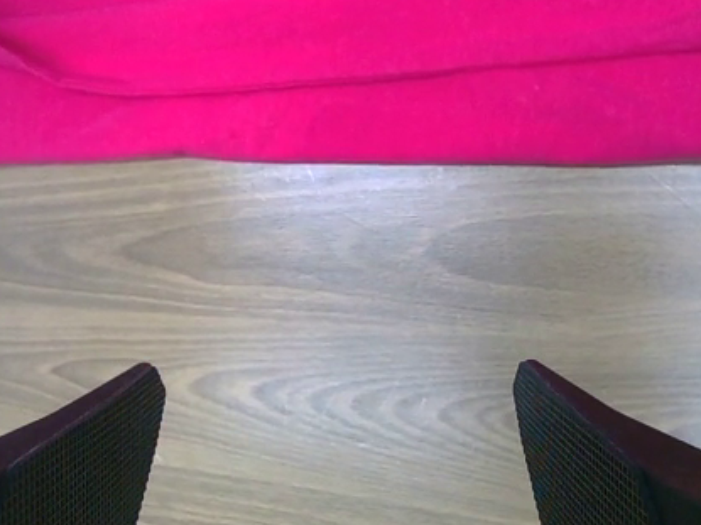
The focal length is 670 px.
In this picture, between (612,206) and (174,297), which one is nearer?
(612,206)

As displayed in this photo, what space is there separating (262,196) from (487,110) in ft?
0.346

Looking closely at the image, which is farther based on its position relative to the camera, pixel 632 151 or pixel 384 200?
pixel 384 200

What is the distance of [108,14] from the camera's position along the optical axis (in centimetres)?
31.9

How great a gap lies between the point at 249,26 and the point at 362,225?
0.328 ft

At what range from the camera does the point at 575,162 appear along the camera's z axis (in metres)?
0.248

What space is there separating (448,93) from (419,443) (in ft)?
0.473

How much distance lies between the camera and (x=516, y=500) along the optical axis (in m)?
0.267

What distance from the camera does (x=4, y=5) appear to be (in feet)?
1.136

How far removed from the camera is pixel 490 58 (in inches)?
10.11

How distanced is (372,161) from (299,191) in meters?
0.036

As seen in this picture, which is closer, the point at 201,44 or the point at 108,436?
the point at 108,436

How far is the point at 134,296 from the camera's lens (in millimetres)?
332

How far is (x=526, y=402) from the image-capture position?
142mm

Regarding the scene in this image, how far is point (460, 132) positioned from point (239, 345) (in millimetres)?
139

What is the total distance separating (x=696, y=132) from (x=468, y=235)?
88 millimetres

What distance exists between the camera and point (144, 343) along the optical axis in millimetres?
332

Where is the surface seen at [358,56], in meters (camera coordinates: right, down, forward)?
(0.004, -0.084, 0.277)

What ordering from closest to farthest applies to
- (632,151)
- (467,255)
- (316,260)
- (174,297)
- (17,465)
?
(17,465)
(632,151)
(467,255)
(316,260)
(174,297)

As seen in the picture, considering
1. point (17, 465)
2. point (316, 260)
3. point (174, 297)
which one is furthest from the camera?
point (174, 297)

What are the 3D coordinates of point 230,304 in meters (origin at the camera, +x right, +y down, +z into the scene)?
(-0.056, 0.020, 0.311)

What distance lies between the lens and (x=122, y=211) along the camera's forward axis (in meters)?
0.331

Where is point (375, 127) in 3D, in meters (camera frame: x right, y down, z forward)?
(0.010, -0.055, 0.276)
